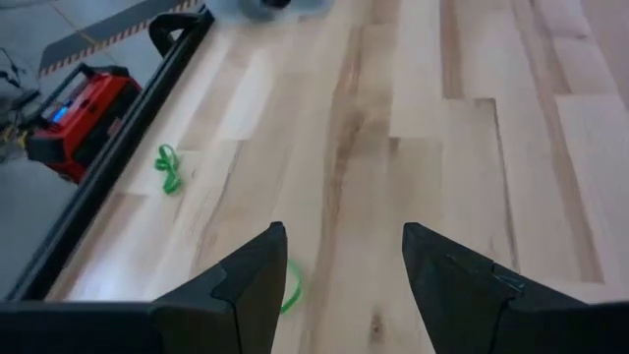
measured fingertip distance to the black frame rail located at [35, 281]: 11.8 in
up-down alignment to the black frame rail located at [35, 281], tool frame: down by 4.5 in
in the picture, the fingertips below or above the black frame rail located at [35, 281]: above
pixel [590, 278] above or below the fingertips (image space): below
